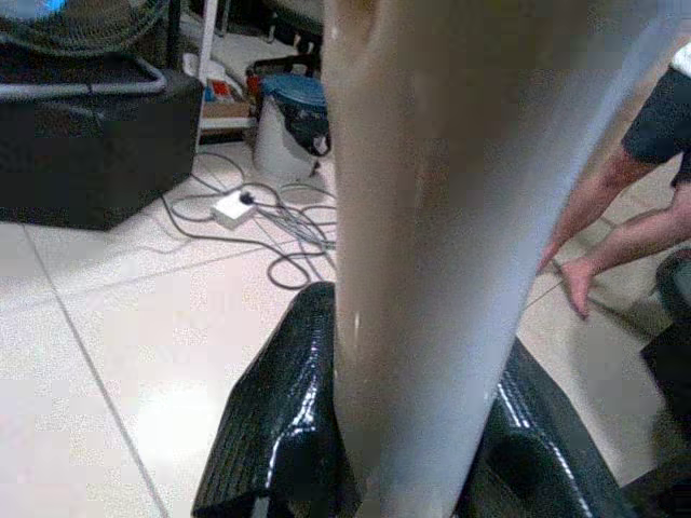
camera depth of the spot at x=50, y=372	74.0 centimetres.
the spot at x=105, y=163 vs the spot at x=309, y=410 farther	The spot at x=105, y=163.
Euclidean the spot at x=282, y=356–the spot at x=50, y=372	85.5 centimetres.
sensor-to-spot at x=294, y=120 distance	124.9 centimetres.
